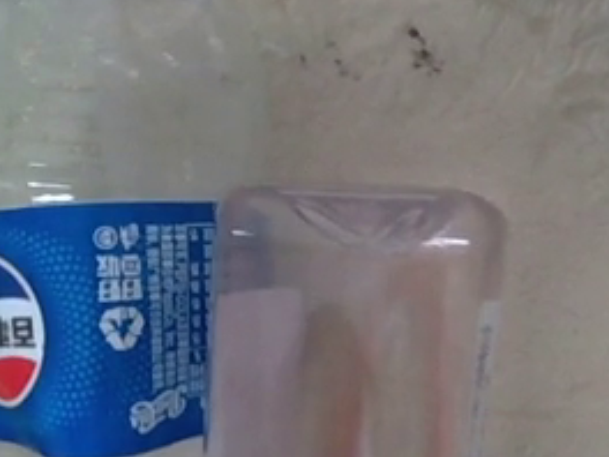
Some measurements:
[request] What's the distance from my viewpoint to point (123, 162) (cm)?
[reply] Its depth is about 15.3 cm.
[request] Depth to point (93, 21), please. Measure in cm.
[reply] 15.5 cm.
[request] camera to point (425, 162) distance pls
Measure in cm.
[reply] Point (425, 162) sits about 18.9 cm away.
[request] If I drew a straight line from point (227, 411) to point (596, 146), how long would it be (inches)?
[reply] Straight line: 3.6 in.
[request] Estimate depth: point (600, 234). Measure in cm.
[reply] The camera is 18.0 cm from point (600, 234).
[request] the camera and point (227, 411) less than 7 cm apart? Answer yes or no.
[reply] No
